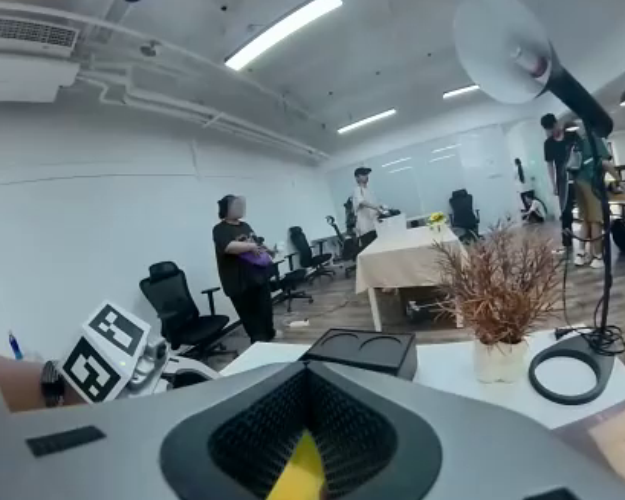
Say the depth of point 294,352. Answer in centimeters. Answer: In camera coordinates, point 294,352 has a depth of 61.6 cm.
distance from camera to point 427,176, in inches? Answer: Point 427,176 lies at roughly 189.4 in from the camera.
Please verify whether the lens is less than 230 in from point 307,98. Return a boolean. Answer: true
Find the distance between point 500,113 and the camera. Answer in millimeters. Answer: In this image, the depth of point 500,113 is roughly 3771 mm.
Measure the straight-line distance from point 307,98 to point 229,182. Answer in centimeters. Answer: Measured in 3D, the distance from point 307,98 to point 229,182 is 255.4 cm.
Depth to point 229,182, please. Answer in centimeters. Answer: The camera is separated from point 229,182 by 340.7 cm.
